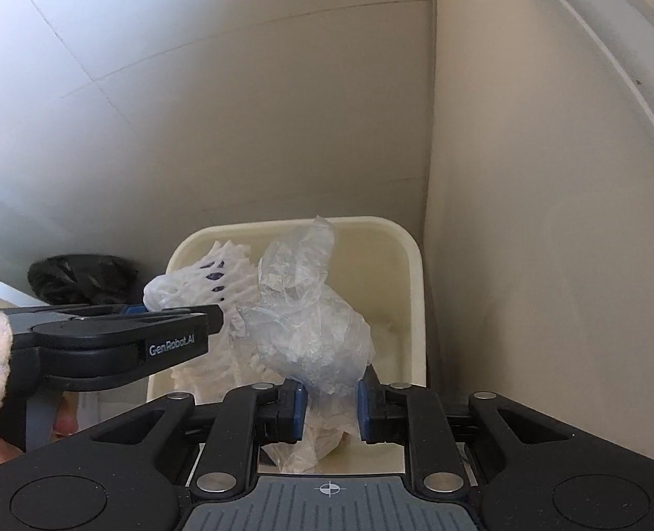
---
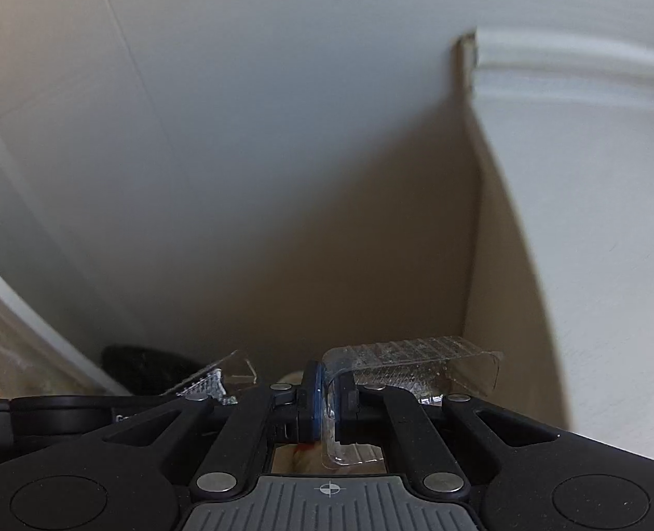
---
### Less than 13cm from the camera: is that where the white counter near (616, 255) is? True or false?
false

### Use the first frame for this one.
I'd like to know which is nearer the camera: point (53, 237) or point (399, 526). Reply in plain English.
Point (399, 526) is nearer the lens.

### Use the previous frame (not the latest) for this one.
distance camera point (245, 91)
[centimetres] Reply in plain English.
About 34.2cm from the camera.

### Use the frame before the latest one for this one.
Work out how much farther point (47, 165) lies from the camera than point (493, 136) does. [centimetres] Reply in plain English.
Roughly 17.7cm farther from the camera.

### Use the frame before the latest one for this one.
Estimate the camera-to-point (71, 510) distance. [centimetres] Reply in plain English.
Around 4.1cm.

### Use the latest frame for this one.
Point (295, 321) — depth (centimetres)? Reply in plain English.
65.6cm from the camera.

